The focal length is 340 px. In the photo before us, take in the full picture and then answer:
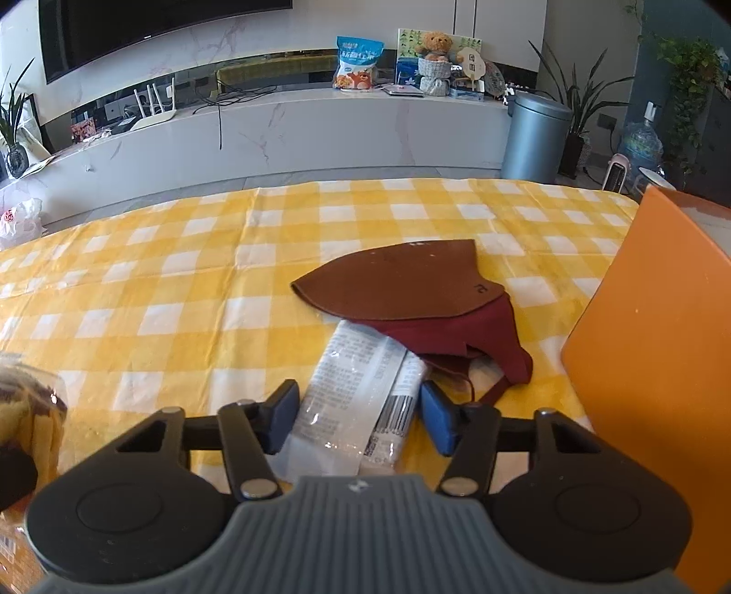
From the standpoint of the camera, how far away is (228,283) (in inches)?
8.60

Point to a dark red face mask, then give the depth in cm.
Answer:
[457,334], 17.2 cm

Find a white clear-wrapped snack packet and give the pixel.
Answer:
[357, 402]

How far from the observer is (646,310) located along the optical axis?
11.1cm

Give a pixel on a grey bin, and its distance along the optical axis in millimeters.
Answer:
[535,137], 1070 millimeters

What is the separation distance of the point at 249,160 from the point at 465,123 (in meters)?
0.865

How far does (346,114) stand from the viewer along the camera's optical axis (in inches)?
44.09

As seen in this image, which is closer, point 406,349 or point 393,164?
point 406,349

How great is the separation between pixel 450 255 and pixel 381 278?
5.3 cm

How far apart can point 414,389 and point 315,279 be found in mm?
103

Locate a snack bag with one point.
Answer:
(28,434)

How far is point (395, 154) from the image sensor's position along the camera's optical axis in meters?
1.264

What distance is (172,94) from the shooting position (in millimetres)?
1062

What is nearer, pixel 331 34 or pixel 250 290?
pixel 250 290

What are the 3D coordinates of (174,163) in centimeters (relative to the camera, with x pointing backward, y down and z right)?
(-111.4, -57.3, -73.3)

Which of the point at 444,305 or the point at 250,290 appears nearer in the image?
the point at 444,305

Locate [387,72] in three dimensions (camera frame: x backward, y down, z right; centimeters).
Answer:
(-122.1, -102.1, 11.4)

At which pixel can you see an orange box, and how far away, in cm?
(649, 366), 11.0 cm

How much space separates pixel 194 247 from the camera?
0.815ft

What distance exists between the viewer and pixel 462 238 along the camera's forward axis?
257 millimetres

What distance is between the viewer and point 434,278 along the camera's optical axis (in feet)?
0.673

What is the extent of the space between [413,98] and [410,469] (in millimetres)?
1313
